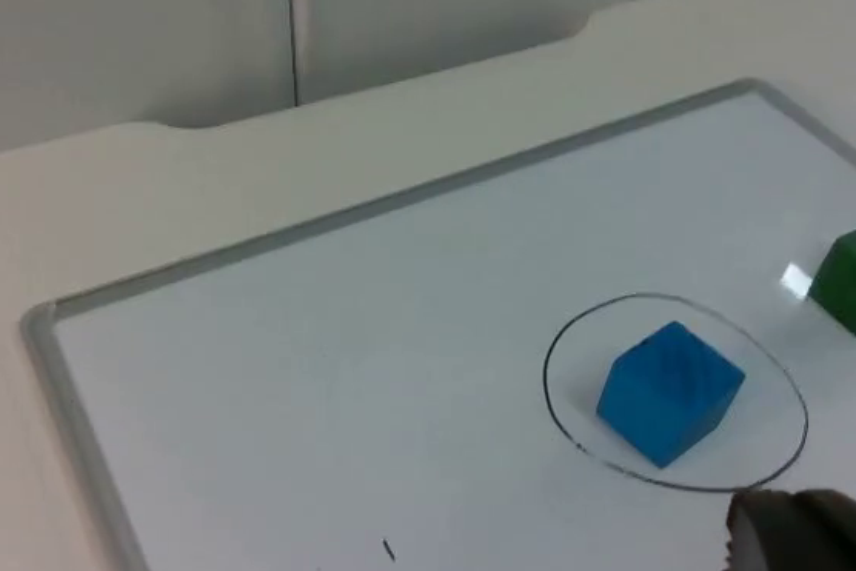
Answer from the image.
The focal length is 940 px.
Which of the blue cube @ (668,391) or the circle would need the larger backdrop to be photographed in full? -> the circle
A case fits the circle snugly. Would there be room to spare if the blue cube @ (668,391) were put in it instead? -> yes
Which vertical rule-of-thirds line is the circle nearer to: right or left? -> right
